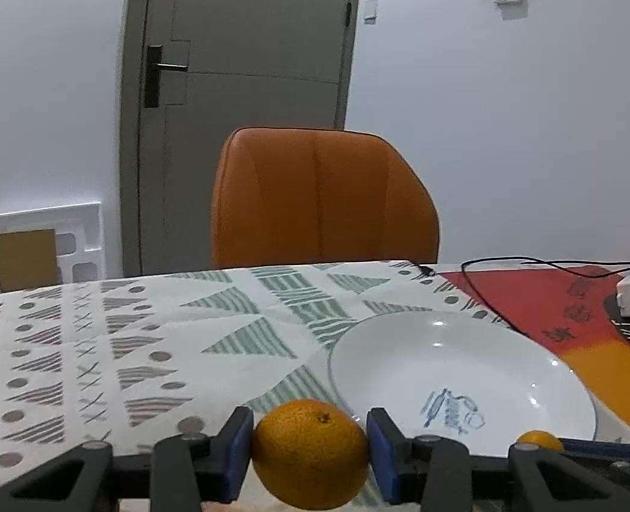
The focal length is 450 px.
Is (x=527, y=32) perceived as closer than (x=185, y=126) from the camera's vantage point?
Yes

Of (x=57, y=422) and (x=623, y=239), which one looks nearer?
(x=57, y=422)

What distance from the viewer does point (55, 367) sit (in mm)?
315

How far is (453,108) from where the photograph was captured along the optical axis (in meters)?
1.23

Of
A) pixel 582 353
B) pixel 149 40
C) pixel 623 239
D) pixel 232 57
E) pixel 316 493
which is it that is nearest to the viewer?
pixel 316 493

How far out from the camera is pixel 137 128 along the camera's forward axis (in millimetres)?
1492

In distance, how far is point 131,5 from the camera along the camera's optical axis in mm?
1321

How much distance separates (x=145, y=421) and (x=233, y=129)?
1.51m

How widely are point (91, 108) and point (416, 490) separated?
1652 mm

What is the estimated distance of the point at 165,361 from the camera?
343mm

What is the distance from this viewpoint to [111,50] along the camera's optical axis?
1.36m

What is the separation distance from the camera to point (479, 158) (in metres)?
1.16

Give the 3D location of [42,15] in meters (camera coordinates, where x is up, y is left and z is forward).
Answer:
(0.883, 0.940, 1.195)

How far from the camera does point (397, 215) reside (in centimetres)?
89.1

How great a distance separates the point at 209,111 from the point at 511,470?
1.67 metres

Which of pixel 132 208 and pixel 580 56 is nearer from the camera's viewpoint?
pixel 580 56

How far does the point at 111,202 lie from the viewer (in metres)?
1.54

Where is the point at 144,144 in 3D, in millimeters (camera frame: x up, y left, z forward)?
(418, 615, 1524)

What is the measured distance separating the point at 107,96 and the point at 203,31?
1.358 feet

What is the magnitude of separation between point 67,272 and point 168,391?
57.00 inches

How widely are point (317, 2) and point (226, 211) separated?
131.4 centimetres

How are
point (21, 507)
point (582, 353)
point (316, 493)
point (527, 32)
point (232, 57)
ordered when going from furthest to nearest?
point (232, 57) → point (527, 32) → point (582, 353) → point (316, 493) → point (21, 507)

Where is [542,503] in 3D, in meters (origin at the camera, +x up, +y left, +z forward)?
(-0.042, -0.041, 0.063)
